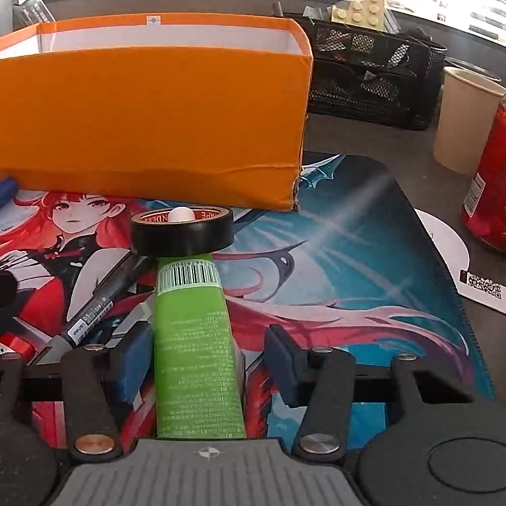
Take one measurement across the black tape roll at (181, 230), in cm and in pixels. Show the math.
True span ≈ 5.2 cm
Opposite edges: (131, 234), (233, 229)
Span in pixels = √((233 − 131)² + (234 − 229)²) = 102 px
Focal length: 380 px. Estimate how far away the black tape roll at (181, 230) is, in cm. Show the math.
Depth = focal length × true span / span in pixels = 380 × 5.2 / 102 = 19.4 cm
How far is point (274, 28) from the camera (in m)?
0.335
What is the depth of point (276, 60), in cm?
18.3
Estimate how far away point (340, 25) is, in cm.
35.2
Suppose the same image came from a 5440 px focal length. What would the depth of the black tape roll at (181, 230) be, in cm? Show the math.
Depth = focal length × true span / span in pixels = 5440 × 5.2 / 102 = 277.3 cm
